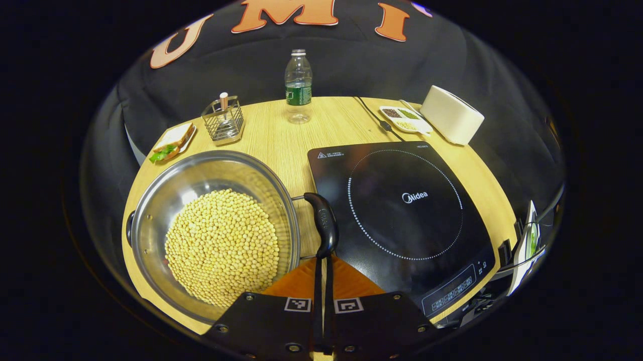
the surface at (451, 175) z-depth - 214mm
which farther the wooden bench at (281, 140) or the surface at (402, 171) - The wooden bench at (281, 140)
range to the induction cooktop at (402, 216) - 173mm
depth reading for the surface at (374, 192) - 193mm
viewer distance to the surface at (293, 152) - 301mm
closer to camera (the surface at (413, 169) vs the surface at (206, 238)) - The surface at (206, 238)
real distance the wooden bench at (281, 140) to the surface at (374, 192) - 235mm
